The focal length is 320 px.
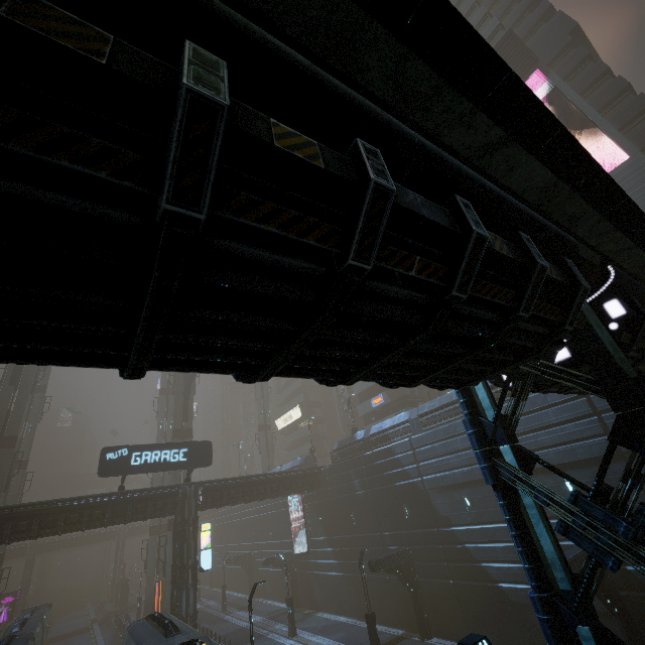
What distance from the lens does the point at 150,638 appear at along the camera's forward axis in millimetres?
18141

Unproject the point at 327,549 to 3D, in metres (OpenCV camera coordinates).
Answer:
(0.44, 21.92, 31.11)

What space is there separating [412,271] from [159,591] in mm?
44411

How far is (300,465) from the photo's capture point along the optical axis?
125 feet

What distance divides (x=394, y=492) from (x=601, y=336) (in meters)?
23.6

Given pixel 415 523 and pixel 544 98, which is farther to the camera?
pixel 544 98

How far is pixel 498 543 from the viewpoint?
18594 mm

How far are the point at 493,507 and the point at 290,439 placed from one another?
47.8m

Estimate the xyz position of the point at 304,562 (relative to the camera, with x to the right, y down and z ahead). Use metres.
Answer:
(-1.85, 25.15, 33.75)

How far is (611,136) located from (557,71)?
1285cm

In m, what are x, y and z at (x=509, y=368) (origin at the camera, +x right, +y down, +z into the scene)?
(3.13, 0.77, 5.39)

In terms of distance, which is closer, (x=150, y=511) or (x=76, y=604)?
(x=150, y=511)

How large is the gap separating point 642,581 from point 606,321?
1499 cm

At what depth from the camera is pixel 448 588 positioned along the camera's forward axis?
67.5 feet

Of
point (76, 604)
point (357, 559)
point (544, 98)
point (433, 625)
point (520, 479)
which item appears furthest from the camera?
point (76, 604)

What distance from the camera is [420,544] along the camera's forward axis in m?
22.9

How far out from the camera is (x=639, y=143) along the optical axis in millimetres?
26734

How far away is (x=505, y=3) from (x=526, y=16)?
4223mm

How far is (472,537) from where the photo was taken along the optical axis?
19797 mm

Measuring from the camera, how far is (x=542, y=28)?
3484 cm

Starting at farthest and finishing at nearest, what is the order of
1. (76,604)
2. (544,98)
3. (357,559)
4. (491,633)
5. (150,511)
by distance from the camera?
(76,604)
(544,98)
(357,559)
(150,511)
(491,633)

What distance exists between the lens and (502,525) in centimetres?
1848
